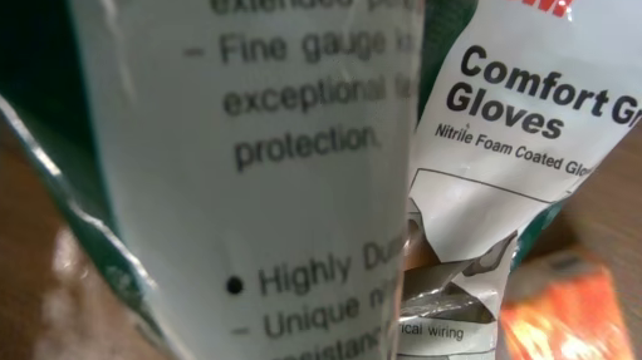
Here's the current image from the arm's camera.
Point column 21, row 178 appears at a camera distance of twenty-three centimetres.
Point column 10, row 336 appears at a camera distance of twenty-five centimetres.
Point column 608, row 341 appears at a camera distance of nineteen centimetres.
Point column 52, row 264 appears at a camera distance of twenty-four centimetres.
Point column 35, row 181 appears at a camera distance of twenty-three centimetres.
